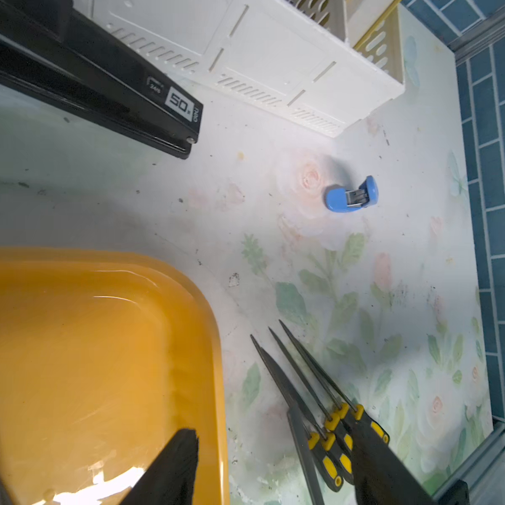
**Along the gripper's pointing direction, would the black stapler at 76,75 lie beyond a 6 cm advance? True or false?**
true

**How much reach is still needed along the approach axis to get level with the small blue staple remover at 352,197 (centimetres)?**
Approximately 26.3 cm.

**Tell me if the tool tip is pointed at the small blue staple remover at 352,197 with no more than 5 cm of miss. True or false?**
false

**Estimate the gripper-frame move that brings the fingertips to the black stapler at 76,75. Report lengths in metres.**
It's 0.110 m to the left, 0.108 m up and 0.125 m forward in the gripper's frame.

